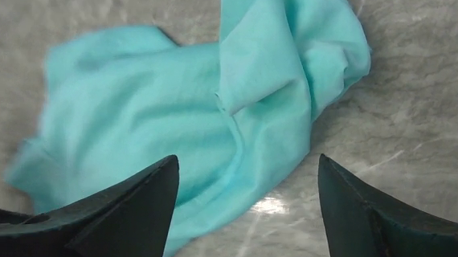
fingertip distance (the cloth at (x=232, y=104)) (millimetres): 86
